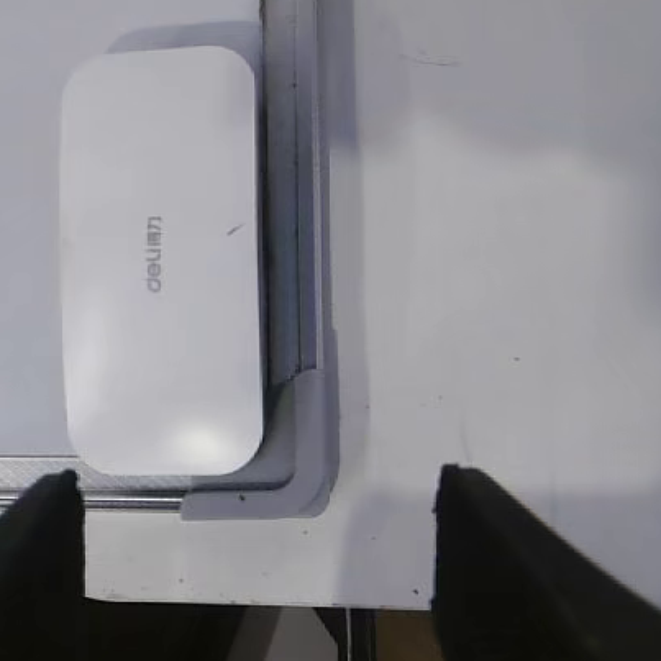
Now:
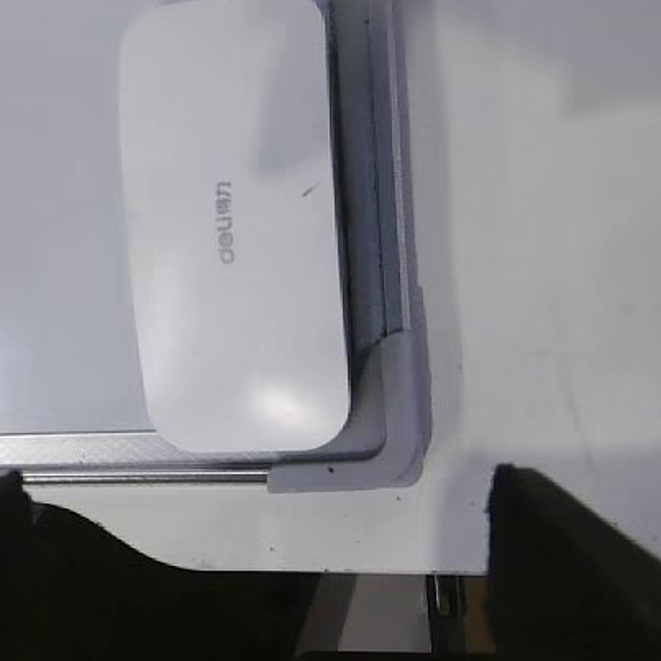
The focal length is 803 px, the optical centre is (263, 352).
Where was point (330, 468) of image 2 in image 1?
[241, 497]
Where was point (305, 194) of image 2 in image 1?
[231, 232]
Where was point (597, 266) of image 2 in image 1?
[493, 319]
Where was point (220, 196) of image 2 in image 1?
[151, 229]
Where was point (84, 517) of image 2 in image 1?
out of view
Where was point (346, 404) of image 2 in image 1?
[259, 433]
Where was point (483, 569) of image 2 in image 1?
[382, 602]
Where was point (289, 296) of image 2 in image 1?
[211, 327]
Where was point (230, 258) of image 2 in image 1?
[157, 287]
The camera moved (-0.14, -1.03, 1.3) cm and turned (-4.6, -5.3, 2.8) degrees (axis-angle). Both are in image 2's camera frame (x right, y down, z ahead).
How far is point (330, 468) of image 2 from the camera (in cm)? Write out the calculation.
Same point in image 1: (241, 497)
Lens distortion: small
Corrected for the turn = (241, 497) rotated by (4.6, 5.3, -2.8) degrees = (321, 431)
Disparity in y = 431 - 468 = -37 px
Pixels from centre = 431 - 352 = 79 px
Depth = (focal length * move down - pixels from centre * move ahead) / disparity = (803 * (-1.03) - 79 * 1.3) / (-37) = (-827.09 - 102.7) / (-37) = -929.79 / (-37) = 25.1 cm
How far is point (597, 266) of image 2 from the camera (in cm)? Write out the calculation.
Same point in image 1: (493, 319)
Lens distortion: small
Corrected for the turn = (493, 319) rotated by (4.6, 5.3, -2.8) degrees = (574, 238)
Disparity in y = 238 - 266 = -28 px
Pixels from centre = 238 - 352 = -114 px
Depth = (focal length * move down - pixels from centre * move ahead) / disparity = (803 * (-1.03) - (-114) * 1.3) / (-28) = (-827.09 - (-148.2)) / (-28) = -678.89 / (-28) = 24.2 cm
